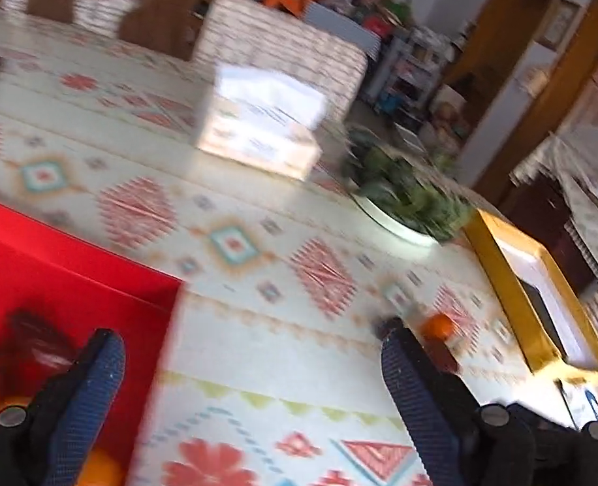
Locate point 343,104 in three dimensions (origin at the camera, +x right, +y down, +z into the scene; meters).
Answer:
(0.121, -0.356, 0.994)

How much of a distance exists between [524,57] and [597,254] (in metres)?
2.114

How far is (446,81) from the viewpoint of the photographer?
3691 millimetres

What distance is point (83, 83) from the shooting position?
44.1cm

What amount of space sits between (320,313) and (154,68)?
475 millimetres

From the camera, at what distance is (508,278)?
532mm

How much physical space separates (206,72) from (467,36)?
377.2cm

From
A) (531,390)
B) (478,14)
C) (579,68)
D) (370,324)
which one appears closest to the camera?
(370,324)

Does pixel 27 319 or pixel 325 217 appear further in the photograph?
pixel 325 217

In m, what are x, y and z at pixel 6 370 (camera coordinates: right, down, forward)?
(-0.147, 0.068, 0.158)

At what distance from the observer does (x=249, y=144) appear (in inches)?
17.56

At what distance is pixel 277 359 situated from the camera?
28.9 cm

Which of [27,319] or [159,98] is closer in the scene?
[27,319]

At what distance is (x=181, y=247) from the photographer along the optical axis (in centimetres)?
32.5

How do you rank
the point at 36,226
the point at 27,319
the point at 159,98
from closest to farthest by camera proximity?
the point at 27,319 < the point at 36,226 < the point at 159,98

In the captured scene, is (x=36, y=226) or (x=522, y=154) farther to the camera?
(x=522, y=154)

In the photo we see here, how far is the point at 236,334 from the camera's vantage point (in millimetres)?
288

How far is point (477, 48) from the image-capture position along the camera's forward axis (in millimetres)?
3377

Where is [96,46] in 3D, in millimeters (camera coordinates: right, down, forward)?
(-330, -328, 548)

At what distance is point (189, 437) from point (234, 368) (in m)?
0.063

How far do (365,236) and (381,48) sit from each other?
394.1 centimetres

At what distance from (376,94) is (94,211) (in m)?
4.086

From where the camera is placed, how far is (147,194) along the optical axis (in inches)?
13.73
